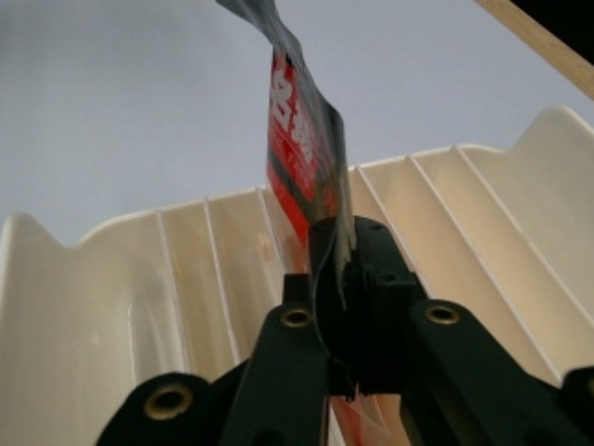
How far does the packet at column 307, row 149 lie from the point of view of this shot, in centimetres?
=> I'd say 10.7cm.
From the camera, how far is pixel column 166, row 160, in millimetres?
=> I'd say 280mm.
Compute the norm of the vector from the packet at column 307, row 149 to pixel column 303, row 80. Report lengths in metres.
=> Around 0.018m.
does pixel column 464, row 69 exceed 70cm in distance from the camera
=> no
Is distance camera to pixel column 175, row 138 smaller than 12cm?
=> no
